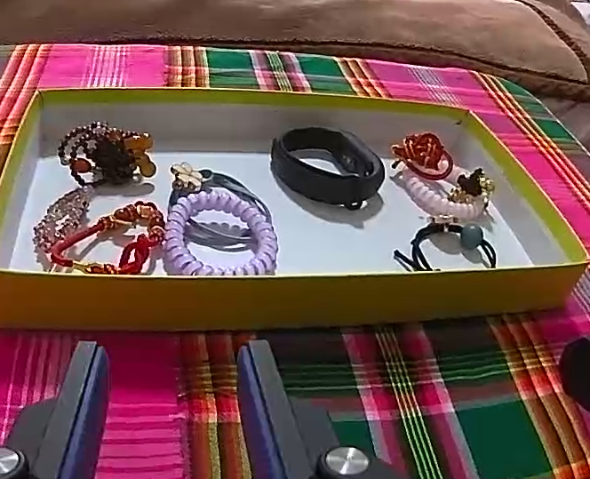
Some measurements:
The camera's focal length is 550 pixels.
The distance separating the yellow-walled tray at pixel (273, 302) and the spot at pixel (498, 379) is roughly 109mm.
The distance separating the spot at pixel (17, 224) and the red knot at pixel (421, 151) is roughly 230mm.
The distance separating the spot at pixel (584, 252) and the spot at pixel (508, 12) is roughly 872mm.
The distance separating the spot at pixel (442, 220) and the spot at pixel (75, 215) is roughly 190mm.
